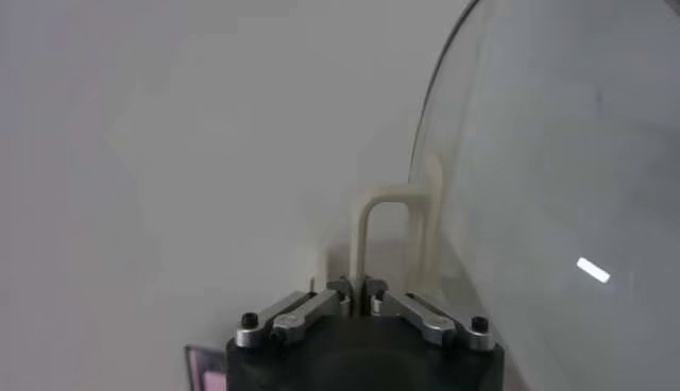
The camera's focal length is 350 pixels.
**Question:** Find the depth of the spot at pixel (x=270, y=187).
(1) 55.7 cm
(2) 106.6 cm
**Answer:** 1

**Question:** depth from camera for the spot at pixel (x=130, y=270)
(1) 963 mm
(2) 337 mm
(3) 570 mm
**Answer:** 3

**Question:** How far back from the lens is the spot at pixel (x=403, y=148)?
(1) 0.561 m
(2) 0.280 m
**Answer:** 1

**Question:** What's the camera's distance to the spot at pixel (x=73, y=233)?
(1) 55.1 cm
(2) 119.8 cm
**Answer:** 1

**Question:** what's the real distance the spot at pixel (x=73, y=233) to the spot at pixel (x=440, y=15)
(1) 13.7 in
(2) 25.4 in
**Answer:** 2

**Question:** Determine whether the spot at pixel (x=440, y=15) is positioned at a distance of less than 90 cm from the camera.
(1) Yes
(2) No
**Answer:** 1

